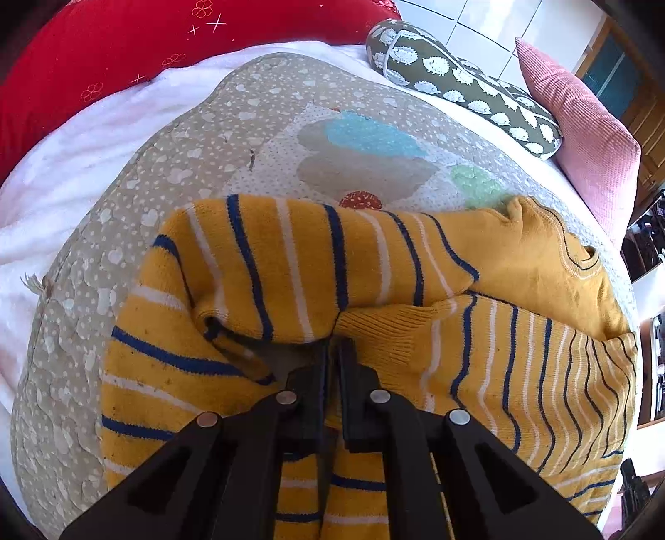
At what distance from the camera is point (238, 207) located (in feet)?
0.32

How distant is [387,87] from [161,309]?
329mm

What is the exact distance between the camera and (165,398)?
7.7cm

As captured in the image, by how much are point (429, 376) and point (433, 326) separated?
2.6cm

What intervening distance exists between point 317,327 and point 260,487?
0.07m

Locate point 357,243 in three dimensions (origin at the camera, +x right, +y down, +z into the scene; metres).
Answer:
(0.012, -0.016, 0.112)

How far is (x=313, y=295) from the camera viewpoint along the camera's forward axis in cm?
10.9

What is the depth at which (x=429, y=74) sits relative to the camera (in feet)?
0.87

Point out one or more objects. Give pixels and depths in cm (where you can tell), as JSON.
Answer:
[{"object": "green patterned bolster", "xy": [461, 79], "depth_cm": 26.5}, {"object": "quilted bed cover", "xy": [166, 166], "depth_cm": 14.6}, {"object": "red pillow", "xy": [124, 45]}, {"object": "small mustard-yellow sweater", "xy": [519, 266], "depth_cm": 16.2}, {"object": "pink pillow", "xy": [581, 133]}]

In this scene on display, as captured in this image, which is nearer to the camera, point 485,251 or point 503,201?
point 485,251

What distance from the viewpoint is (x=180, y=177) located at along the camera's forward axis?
5.74 inches

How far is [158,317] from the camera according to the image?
8.2 centimetres

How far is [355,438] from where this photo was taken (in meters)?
0.06

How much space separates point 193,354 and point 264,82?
0.28m

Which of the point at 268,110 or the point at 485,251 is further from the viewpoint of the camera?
the point at 268,110

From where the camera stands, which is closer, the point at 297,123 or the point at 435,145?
the point at 297,123

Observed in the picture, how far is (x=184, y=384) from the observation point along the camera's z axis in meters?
0.08

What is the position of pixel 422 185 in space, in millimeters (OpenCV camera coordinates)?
(77, -79, 194)
